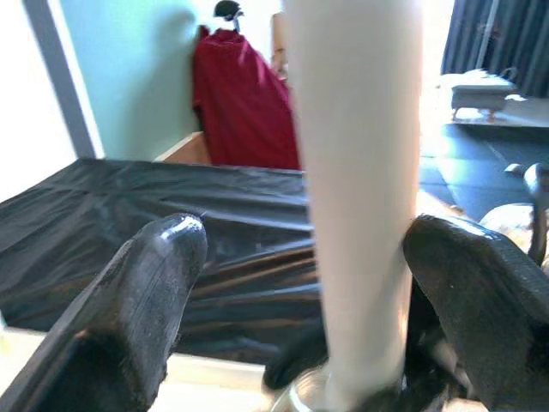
point column 212, row 294 camera range - 41.7 cm.
point column 117, row 293 depth from viewpoint - 6.2 cm.
depth of point column 393, row 272 - 9.8 cm.
depth reading for point column 399, row 239 - 9.4 cm.
